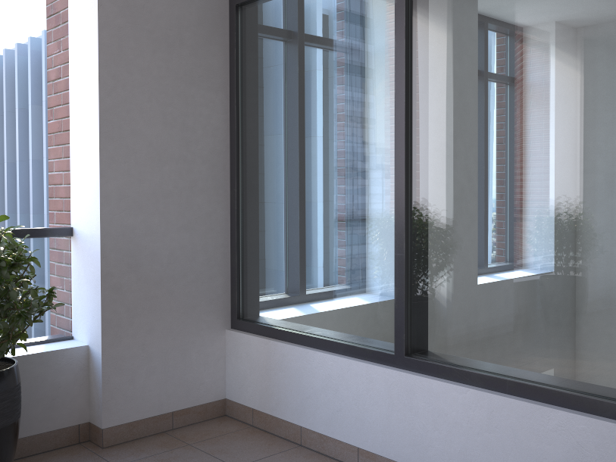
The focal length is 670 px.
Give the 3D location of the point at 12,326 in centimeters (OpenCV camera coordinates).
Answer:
(-120, 39, 276)

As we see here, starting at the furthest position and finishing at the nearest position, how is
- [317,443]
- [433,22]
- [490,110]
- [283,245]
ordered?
[283,245]
[317,443]
[433,22]
[490,110]

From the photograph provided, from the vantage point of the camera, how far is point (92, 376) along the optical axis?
3.47 metres

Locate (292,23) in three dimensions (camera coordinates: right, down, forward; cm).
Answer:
(-8, -108, 346)

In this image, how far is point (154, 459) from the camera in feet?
10.7

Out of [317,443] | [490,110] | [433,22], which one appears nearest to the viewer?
[490,110]

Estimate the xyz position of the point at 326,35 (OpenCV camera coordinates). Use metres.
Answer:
(0.09, -0.96, 3.28)

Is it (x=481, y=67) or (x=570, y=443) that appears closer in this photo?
(x=570, y=443)

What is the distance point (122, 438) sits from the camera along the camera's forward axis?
3.49 m

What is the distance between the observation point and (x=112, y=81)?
3373mm

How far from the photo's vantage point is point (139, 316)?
3.52 m

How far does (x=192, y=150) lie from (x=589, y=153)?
2.13 m

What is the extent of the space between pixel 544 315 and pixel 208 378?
6.68 ft

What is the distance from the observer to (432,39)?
281cm

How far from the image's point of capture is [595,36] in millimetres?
2292

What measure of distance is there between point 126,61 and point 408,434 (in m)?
2.26

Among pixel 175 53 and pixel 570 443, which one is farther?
pixel 175 53

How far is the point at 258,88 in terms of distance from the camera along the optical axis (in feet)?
12.1

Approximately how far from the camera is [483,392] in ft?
8.57

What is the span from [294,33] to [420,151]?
1052 mm

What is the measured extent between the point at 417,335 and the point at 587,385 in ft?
2.50

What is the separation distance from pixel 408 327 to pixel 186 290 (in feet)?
4.40

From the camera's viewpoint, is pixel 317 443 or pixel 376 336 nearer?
pixel 376 336
